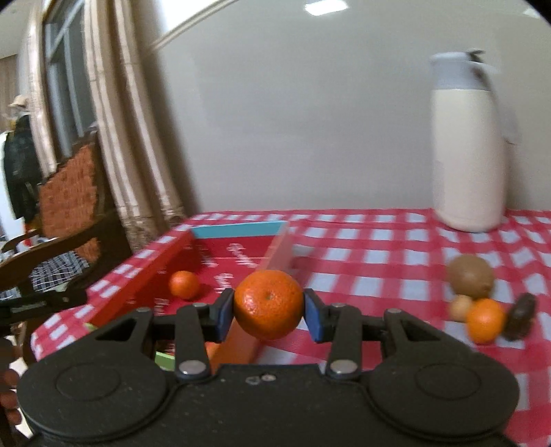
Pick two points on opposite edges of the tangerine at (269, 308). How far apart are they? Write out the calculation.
Real size ≈ 3.6 cm
Opposite edges: (269, 270), (269, 340)
Size in the image = 340 − 270 = 70 px
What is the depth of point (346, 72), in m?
0.395
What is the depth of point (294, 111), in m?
0.482
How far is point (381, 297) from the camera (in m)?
0.245
